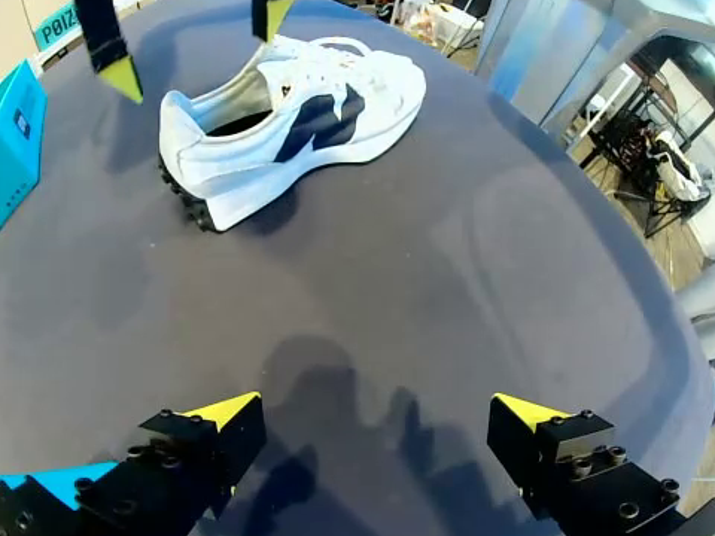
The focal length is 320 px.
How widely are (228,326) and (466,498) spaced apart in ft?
0.782

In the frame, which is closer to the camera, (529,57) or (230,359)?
(230,359)

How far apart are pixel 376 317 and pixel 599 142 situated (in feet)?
7.721

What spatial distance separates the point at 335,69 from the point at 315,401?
0.276 metres

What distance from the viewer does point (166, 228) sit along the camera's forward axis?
0.260 m

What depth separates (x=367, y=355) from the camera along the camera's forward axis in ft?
0.772

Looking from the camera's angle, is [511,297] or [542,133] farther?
[542,133]

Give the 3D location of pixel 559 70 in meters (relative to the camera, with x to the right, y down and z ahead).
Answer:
(0.455, -0.468, 0.512)

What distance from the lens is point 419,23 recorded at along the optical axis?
1696 millimetres

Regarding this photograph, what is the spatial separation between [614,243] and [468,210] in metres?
0.228

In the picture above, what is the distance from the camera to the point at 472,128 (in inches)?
13.85

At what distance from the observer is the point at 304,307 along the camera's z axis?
9.65 inches

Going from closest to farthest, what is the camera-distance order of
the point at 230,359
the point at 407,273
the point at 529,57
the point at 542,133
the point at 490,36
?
the point at 230,359, the point at 407,273, the point at 542,133, the point at 529,57, the point at 490,36

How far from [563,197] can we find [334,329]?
32.1 cm

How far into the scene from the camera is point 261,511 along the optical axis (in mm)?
178

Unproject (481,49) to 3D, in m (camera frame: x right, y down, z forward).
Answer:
(0.330, -0.612, 0.670)

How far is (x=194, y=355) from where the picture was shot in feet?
0.724

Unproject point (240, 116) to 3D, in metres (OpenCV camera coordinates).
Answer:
(-0.110, -0.141, 0.255)

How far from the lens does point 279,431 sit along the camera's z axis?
0.206 meters

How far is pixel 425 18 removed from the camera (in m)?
1.686

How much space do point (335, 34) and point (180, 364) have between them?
1.698 feet

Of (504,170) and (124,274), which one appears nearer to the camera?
(124,274)

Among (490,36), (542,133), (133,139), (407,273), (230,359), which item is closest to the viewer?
(230,359)
